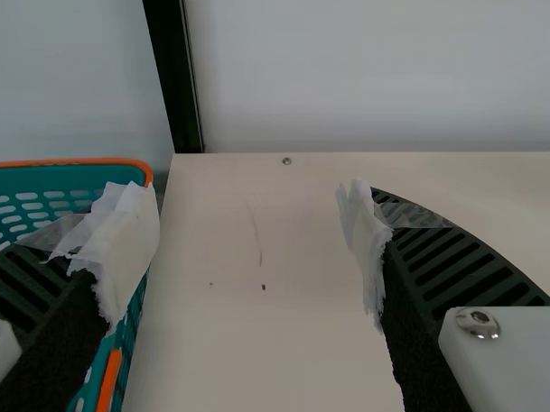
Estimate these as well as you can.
Input: Which sits closer to the camera, the surface at (x=59, y=289) or the surface at (x=379, y=2), in this frame?
Output: The surface at (x=59, y=289).
Input: How much is the distance from the surface at (x=59, y=289) to the surface at (x=461, y=105)? No need to be exact. Spell it out.
Output: Six hundred fourteen millimetres.
Input: Find the real distance, not the image one, between the surface at (x=102, y=206) and the surface at (x=524, y=255). No need to be exact. Spell it out.
Output: Five hundred three millimetres.
Input: If I'm looking through this camera, how far away is the surface at (x=102, y=206)? No need to be exact. Spell it out.
Output: One hundred eight millimetres.
Input: Say which is nearer to the lens: the surface at (x=290, y=165) or the surface at (x=167, y=77).
Output: The surface at (x=167, y=77).
Input: How far away does the surface at (x=461, y=105) sit from the point where this was shot? No need to be exact. Spell it out.
Output: Five hundred fifty-five millimetres.
Input: Straight-line distance, the surface at (x=290, y=165) to the surface at (x=167, y=77)? No need to be exact. Spell it out.
Output: Two hundred eight millimetres.
Input: Say whether the surface at (x=524, y=255) is located less than 900 millimetres from the camera that shot this. Yes or no?
Output: Yes.
